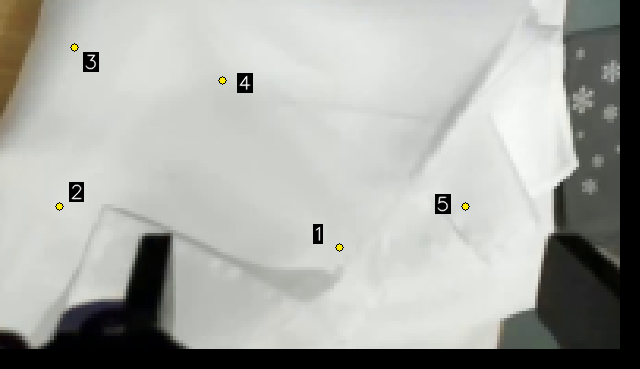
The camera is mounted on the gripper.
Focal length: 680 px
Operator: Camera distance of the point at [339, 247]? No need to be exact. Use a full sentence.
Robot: The point at [339, 247] is at a depth of 0.50 m.
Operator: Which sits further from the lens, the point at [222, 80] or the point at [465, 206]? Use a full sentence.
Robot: Given the point at [465, 206] and the point at [222, 80], the farther one from the lens is the point at [465, 206].
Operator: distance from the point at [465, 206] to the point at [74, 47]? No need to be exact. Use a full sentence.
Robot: The Euclidean distance from the point at [465, 206] to the point at [74, 47] measures 0.31 m.
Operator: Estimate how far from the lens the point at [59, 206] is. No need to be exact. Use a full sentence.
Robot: The distance between the lens and the point at [59, 206] is 0.42 m.
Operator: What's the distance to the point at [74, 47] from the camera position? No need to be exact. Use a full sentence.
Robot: The depth of the point at [74, 47] is 0.39 m.
